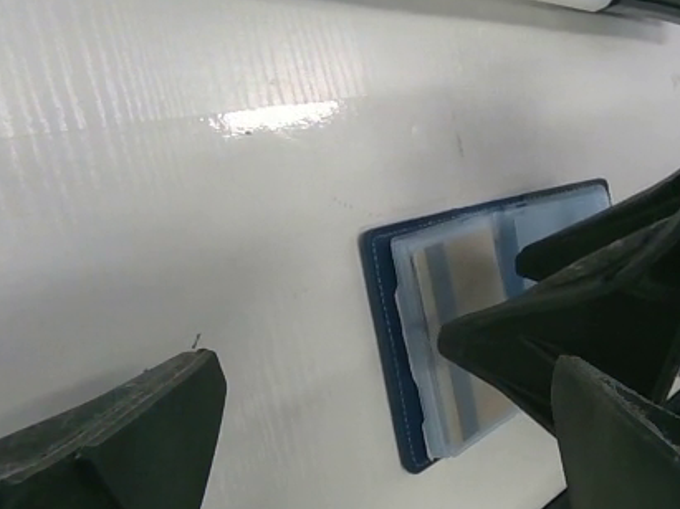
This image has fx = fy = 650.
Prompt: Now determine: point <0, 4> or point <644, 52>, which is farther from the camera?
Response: point <644, 52>

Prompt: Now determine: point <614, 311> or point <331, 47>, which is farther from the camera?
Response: point <331, 47>

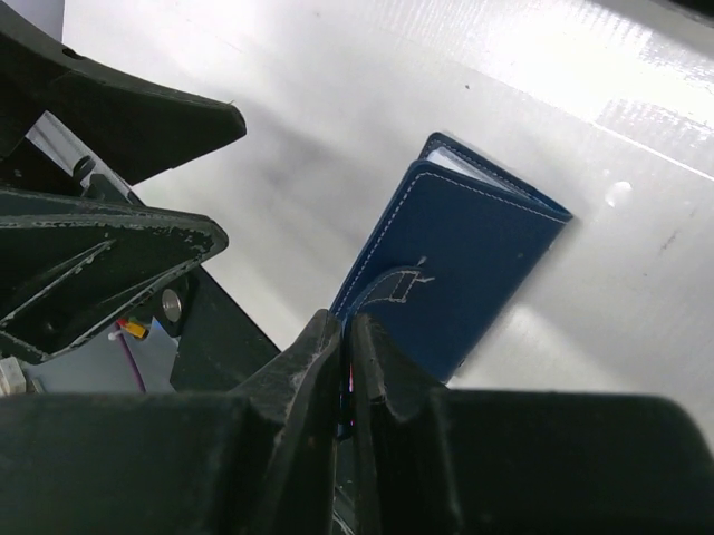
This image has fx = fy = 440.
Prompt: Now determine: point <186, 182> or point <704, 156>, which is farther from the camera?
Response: point <186, 182>

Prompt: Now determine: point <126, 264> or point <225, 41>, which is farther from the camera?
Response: point <225, 41>

